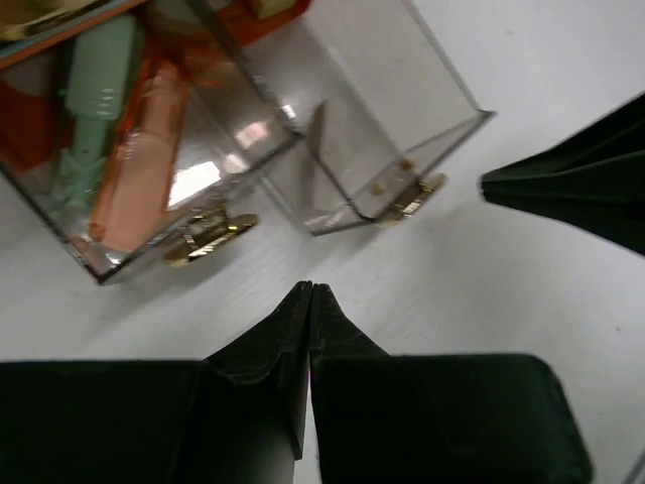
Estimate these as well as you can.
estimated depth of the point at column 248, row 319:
19.3 centimeters
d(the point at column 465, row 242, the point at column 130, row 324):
19.0 centimeters
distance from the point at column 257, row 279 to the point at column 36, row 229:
9.6 centimeters
